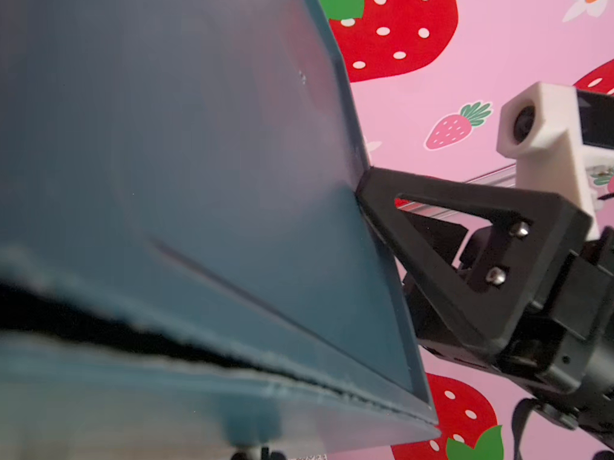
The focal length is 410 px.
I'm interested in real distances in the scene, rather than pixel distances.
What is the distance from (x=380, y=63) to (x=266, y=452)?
49.9cm

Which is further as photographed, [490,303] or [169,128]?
[490,303]

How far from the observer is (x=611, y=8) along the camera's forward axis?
51.8 cm

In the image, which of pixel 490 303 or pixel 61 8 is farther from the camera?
pixel 490 303

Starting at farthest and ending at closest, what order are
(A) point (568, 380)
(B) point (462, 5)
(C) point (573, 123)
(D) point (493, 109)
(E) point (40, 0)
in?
(D) point (493, 109) → (B) point (462, 5) → (C) point (573, 123) → (A) point (568, 380) → (E) point (40, 0)

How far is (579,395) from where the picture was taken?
0.632 feet

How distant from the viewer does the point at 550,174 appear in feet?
0.702

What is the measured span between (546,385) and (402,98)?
467mm

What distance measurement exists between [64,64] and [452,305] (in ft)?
0.498

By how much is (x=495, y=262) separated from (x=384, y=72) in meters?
0.410

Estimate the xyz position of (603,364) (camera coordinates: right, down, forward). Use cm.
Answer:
(12.4, 5.4, 18.6)

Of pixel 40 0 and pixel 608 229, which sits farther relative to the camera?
pixel 608 229

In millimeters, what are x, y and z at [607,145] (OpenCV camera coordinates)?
(140, -37, 209)

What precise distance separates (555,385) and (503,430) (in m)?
0.543

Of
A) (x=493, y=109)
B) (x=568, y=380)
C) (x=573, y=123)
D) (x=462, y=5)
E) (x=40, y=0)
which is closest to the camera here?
(x=40, y=0)

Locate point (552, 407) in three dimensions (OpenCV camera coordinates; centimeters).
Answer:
(11.3, 7.8, 20.3)

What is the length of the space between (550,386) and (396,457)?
22.54 inches

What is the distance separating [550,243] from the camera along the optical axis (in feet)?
0.534

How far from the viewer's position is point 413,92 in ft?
1.858

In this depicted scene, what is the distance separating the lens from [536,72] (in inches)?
22.83

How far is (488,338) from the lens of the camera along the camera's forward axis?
0.158 m

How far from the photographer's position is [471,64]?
55.0 centimetres

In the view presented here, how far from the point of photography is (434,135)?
648 mm
